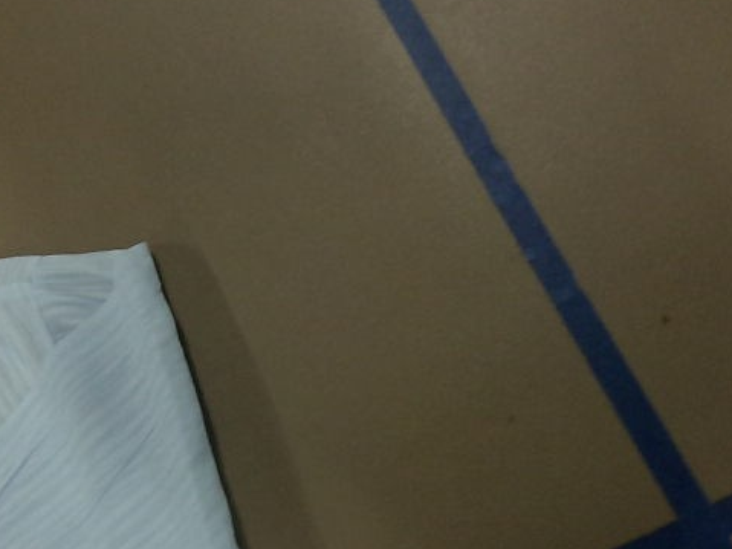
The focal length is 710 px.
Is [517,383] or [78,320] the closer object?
[517,383]

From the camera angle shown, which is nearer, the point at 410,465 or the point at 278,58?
the point at 410,465

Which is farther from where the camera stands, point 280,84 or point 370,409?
point 280,84

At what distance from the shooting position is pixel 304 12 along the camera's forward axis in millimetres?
265

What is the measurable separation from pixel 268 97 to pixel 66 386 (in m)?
0.132

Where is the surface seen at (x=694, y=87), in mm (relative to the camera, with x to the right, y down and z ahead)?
(102, -58, 229)

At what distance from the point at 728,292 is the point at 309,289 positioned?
0.432ft

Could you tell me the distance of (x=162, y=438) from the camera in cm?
23.8

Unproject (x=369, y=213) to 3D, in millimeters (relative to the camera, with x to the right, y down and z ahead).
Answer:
(1, -21, 248)

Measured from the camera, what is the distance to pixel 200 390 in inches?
9.89

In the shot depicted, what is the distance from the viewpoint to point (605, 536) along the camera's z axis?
215 millimetres

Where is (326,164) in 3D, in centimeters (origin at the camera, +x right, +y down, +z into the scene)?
(-1.4, -3.9, 25.4)

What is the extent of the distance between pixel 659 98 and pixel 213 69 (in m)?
0.158

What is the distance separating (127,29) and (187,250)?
0.313 ft

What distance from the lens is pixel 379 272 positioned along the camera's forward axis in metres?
0.243

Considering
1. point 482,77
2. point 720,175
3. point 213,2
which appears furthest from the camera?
point 213,2

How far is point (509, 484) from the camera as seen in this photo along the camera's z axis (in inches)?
8.80

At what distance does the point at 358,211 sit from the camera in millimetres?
249

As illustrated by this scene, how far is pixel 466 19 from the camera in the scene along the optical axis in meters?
0.250

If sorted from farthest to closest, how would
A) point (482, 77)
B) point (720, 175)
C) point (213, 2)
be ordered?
point (213, 2)
point (482, 77)
point (720, 175)

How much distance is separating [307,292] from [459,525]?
0.302ft

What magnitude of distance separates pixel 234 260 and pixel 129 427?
7.1cm

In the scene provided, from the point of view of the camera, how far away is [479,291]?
23.5cm
